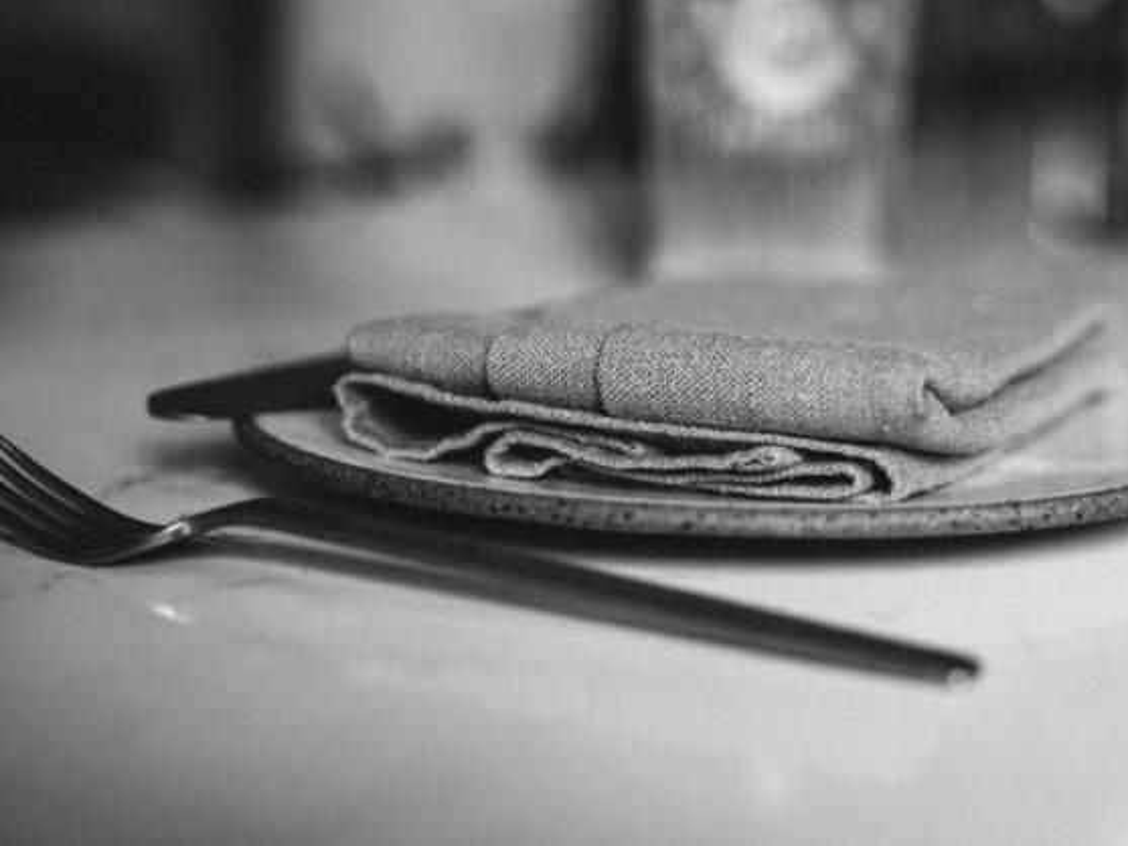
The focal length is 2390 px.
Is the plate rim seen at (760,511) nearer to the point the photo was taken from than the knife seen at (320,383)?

Yes.

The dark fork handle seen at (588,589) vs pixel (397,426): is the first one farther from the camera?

No.

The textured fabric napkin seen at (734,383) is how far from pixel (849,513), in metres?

Roughly 0.031 metres.

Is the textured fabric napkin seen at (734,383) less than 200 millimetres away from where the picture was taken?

No.

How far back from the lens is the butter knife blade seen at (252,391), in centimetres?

Roughly 45.4 centimetres.

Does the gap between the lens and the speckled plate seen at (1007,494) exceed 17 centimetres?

Yes.

